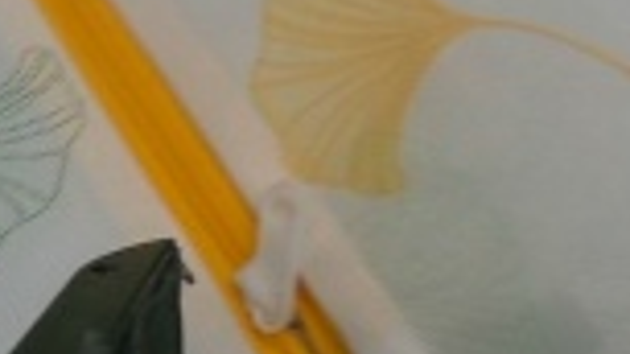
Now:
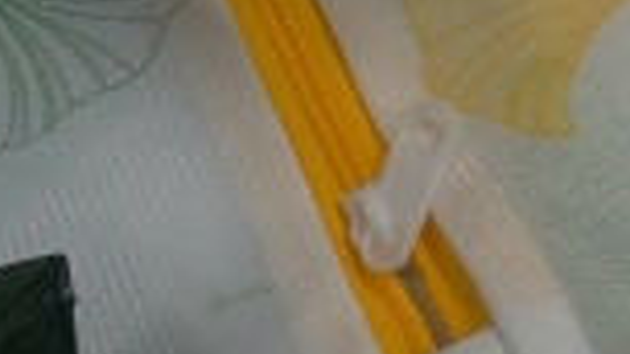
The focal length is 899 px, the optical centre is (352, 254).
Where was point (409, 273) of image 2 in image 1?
[299, 327]
